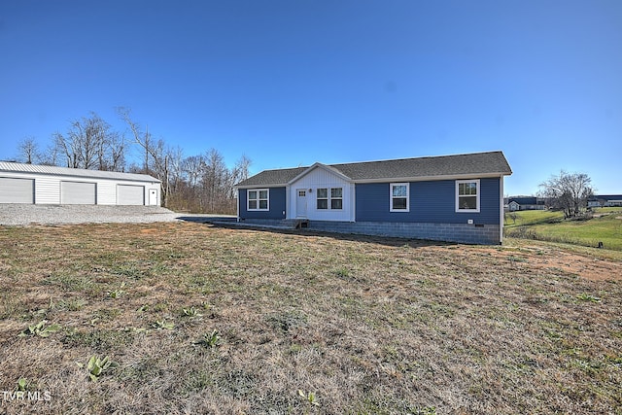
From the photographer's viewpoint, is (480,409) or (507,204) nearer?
(480,409)

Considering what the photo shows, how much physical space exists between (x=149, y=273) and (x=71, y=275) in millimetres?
1187

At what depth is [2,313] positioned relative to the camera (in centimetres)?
348

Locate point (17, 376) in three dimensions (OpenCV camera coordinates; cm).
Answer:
(-232, 133, 235)

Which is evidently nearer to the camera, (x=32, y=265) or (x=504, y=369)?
(x=504, y=369)

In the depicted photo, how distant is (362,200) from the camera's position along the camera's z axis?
14758 mm

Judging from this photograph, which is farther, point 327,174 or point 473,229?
point 327,174

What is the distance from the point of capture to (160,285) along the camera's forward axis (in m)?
4.86

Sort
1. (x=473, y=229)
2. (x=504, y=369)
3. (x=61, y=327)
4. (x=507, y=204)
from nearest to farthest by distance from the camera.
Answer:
(x=504, y=369)
(x=61, y=327)
(x=473, y=229)
(x=507, y=204)

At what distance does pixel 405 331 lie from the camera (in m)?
3.46

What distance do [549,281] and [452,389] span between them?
516cm

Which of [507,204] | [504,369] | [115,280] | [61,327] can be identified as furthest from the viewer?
[507,204]

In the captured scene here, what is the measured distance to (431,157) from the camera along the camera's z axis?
1502 cm

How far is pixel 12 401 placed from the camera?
208 centimetres

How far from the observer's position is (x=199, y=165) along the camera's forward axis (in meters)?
41.0

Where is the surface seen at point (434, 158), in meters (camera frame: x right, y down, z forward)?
(6.15, -2.41, 14.79)

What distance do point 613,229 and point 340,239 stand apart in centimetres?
3306

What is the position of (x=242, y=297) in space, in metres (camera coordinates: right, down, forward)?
(-1.02, 1.35, 4.45)

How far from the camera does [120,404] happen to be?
2.10 m

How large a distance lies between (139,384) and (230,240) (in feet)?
25.6

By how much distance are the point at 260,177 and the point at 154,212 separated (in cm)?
1139

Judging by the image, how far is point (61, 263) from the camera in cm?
586

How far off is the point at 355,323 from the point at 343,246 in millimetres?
6224
